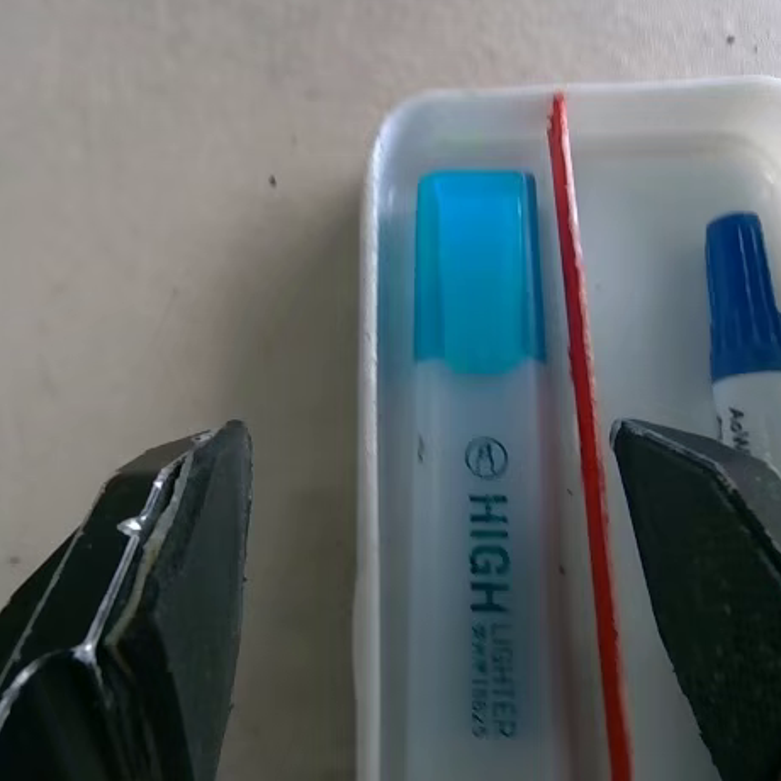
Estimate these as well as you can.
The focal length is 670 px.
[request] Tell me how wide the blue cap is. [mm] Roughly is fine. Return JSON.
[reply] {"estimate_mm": 22}
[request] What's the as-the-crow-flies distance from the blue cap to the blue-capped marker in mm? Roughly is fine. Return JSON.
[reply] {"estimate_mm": 47}
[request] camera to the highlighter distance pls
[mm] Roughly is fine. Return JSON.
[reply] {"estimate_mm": 112}
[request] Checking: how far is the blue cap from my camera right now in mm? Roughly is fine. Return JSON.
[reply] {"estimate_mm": 120}
